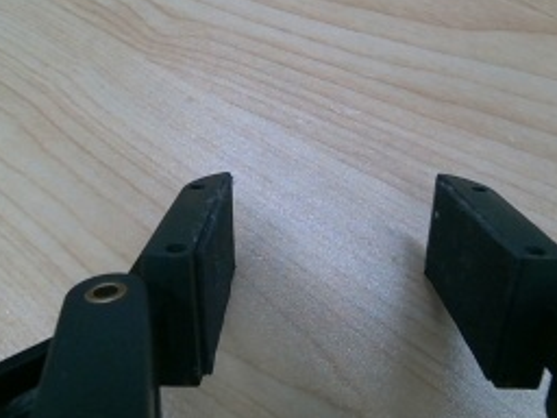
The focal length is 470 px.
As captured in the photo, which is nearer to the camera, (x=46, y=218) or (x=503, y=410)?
(x=503, y=410)

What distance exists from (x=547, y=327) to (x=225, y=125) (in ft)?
0.297

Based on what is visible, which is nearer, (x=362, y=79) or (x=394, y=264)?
(x=394, y=264)

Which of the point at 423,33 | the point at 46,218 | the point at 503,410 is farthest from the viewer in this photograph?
the point at 423,33

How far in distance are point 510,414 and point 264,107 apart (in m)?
0.094

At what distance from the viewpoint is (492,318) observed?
7.3cm

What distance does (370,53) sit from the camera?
0.140 meters

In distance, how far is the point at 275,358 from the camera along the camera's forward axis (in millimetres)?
101

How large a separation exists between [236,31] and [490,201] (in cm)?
9.8

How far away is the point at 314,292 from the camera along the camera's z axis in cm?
10.7

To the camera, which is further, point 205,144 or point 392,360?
point 205,144

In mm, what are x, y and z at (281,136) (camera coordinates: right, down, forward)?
(1, -20, 127)

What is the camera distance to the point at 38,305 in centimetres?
10.8

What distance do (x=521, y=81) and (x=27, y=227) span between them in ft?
0.457

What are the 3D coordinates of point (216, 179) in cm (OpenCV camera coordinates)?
(-1.2, -0.6, 9.3)

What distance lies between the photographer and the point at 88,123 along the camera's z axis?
131mm

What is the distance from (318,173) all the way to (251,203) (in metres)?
0.019

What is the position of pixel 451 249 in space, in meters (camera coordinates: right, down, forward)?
(0.032, 0.007, 0.086)

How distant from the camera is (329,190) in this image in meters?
0.119

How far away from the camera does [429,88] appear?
0.133 m

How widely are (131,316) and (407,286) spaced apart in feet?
0.219

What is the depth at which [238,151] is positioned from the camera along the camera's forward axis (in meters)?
0.125

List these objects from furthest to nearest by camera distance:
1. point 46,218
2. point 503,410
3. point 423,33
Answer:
point 423,33 → point 46,218 → point 503,410
